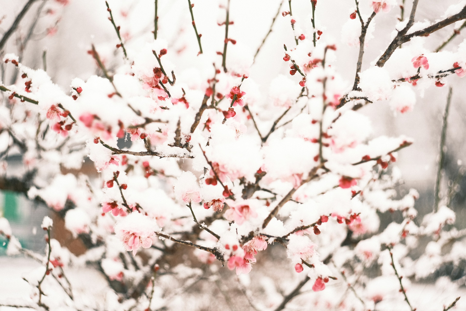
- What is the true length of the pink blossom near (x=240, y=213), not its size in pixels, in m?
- 0.023 m
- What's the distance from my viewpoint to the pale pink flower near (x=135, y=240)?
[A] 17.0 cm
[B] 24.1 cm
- B
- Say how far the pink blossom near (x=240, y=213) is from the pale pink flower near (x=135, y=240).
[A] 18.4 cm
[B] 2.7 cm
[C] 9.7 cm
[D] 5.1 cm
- C
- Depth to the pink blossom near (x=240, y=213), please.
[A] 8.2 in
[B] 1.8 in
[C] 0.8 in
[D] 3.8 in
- A
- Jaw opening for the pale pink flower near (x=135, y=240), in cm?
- 2.5 cm
